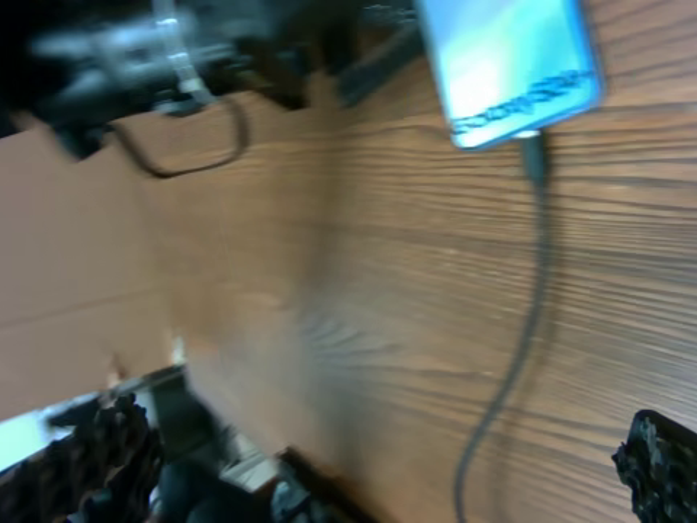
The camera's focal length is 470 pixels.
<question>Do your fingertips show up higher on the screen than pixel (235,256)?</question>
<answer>no</answer>
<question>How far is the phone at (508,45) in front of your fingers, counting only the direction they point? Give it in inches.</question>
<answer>7.0</answer>
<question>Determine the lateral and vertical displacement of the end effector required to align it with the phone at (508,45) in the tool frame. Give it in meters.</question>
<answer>0.052 to the right, 0.071 up</answer>
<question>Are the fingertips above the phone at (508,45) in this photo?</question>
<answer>no</answer>
